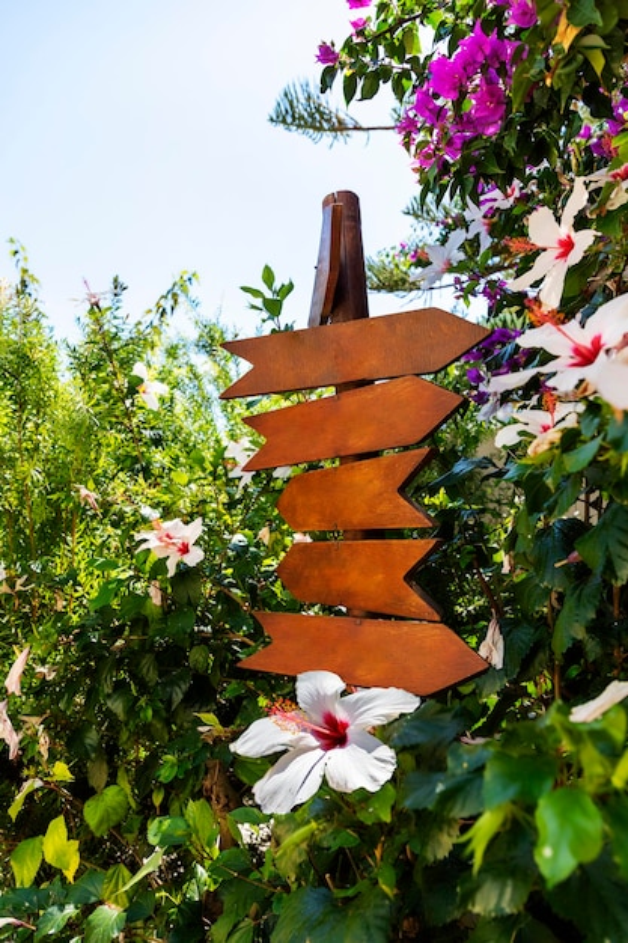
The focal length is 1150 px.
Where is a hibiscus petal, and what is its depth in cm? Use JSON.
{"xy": [270, 738], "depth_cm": 85.8}
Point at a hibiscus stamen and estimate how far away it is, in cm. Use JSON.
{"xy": [307, 726], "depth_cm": 87.2}
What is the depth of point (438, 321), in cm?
98.4
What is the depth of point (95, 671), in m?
1.255
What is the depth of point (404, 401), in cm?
99.3
